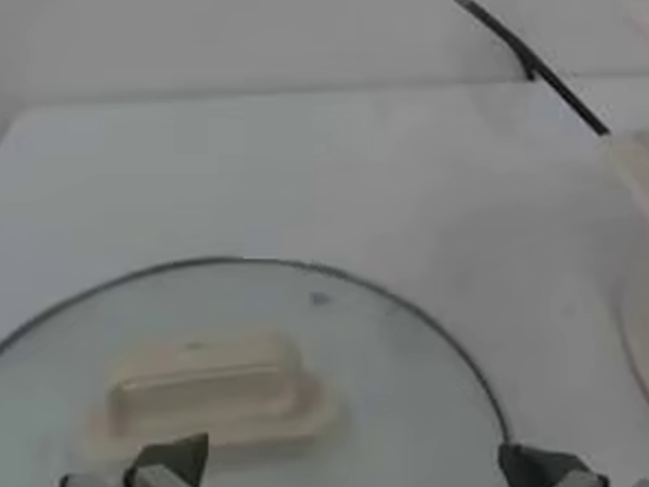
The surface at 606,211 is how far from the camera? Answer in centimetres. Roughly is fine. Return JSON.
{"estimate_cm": 48}
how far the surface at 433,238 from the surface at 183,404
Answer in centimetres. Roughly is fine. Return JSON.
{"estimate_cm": 22}
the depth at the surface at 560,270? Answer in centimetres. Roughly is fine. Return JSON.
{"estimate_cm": 44}
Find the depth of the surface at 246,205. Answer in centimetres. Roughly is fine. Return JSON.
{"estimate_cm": 49}
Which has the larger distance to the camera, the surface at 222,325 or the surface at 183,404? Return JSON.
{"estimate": "surface at 222,325"}
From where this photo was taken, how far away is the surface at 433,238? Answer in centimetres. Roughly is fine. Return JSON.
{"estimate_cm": 46}
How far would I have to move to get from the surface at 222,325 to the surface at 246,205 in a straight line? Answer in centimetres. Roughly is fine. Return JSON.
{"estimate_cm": 12}
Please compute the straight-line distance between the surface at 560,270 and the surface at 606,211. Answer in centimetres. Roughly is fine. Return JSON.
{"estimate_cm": 7}
